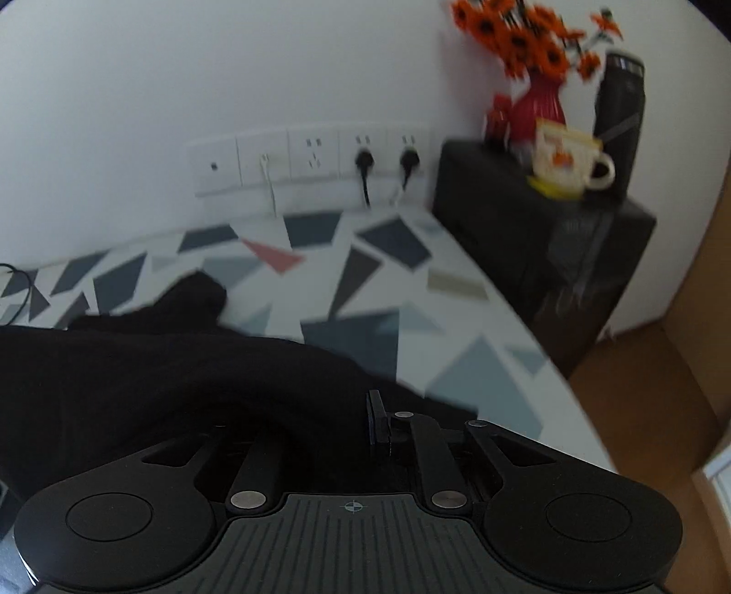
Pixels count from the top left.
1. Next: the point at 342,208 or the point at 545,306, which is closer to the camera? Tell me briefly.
That would be the point at 545,306.
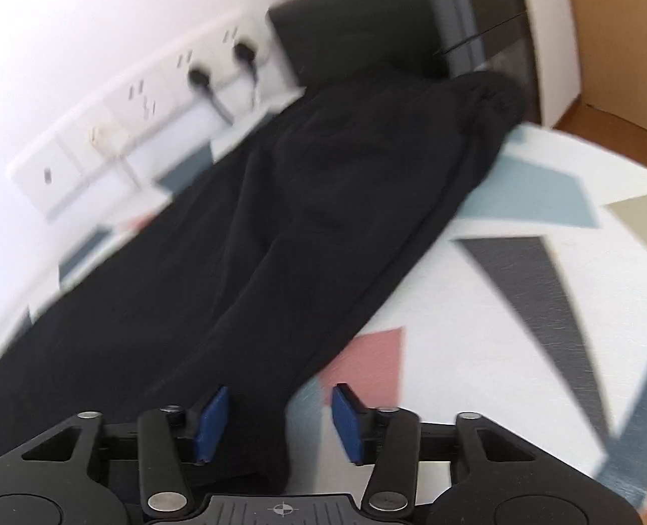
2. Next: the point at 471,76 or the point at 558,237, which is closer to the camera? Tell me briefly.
That would be the point at 558,237.
